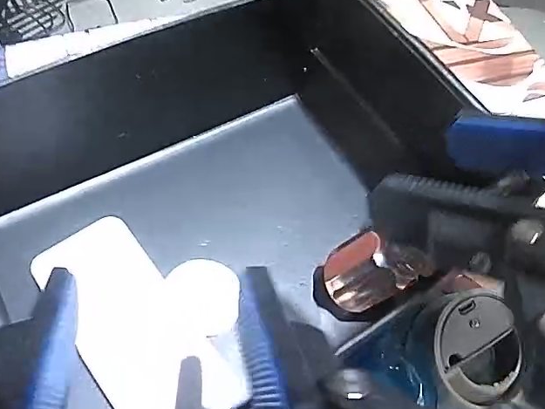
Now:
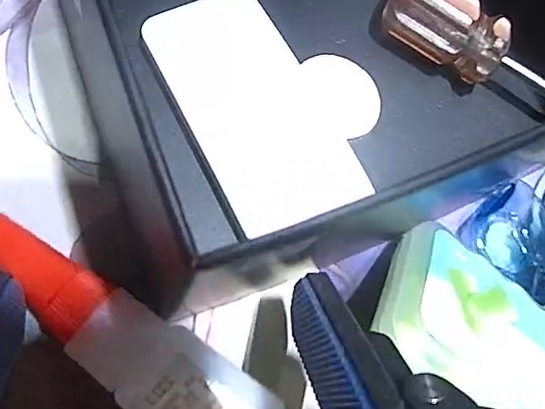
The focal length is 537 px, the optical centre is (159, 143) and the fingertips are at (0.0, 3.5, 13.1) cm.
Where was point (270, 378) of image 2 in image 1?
out of view
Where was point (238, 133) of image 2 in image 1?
[115, 350]
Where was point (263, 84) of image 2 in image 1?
[135, 303]
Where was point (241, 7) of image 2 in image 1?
[111, 234]
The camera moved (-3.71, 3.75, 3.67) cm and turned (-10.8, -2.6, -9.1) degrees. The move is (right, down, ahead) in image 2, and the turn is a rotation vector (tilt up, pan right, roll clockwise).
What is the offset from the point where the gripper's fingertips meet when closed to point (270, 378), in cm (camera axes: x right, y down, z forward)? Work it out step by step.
In image 1: out of view, so can't triangulate
Depth by eye ≈ 12.9 cm
Right of the camera ≈ 2.9 cm
Down from the camera ≈ 6.2 cm
Offset = (right, down, depth) − fingertips = (2.9, 6.2, 12.9) − (0.0, 3.5, 13.1) = (2.9, 2.7, -0.2) cm
Between the fingers? no
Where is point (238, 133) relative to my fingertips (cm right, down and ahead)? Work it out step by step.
In image 1: (115, 350)
Lens distortion: significant, but it mostly cancels in the depth
With the camera's turn undone = (115, 350) rotated by (10.8, 2.6, 9.1) degrees = (118, 233)
Disparity in x = 118 − 238 = -120 px
Pixels from centre = 118 − 159 = -41 px
Depth = (focal length × move right − pixels from centre × move ahead) ÷ disparity = (537 × (-3.71) − (-41) × 3.67) ÷ (-120) = (-1992.27 − (-150.47)) ÷ (-120) = -1841.8 ÷ (-120) = 15.3 cm
Right of the camera = (x − centre x) × depth ÷ focal length = (238 − 159) × 15.3 ÷ 537 = 2.3 cm
Down from the camera = (y − centre y) × depth ÷ focal length = (133 − 143) × 15.3 ÷ 537 = -0.3 cm
Offset = (right, down, depth) − fingertips = (2.3, -0.3, 15.3) − (0.0, 3.5, 13.1) = (2.3, -3.8, 2.2) cm
Between the fingers? no
